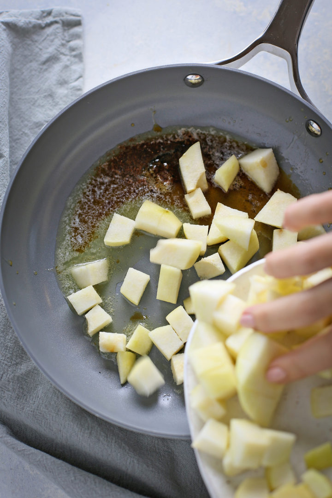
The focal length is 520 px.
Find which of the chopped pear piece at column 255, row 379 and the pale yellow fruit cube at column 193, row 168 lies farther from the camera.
the pale yellow fruit cube
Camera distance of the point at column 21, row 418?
36.2 centimetres
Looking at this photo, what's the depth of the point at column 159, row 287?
36.3 centimetres
